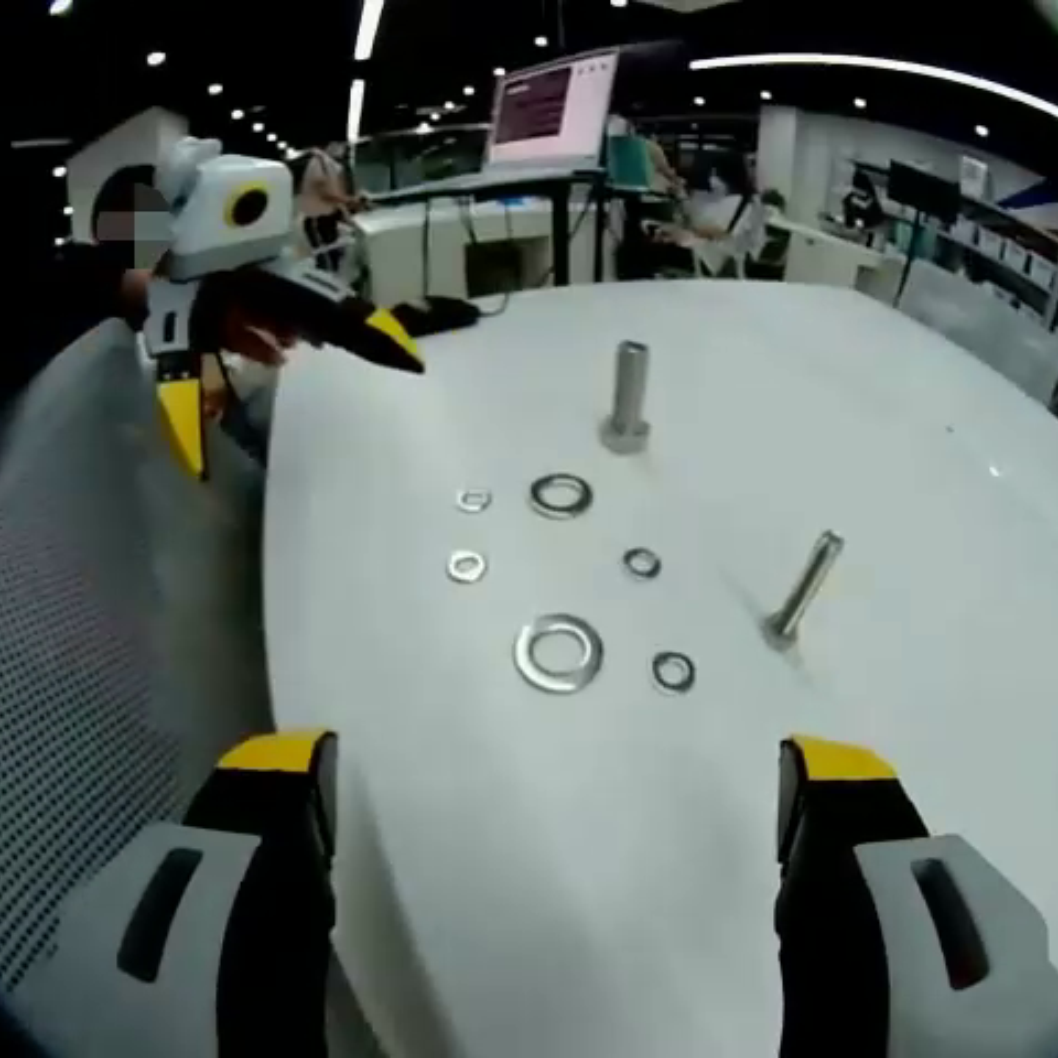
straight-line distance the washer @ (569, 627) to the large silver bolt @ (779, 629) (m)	0.09
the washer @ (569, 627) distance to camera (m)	0.20
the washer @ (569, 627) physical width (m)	0.04
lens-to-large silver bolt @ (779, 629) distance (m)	0.18
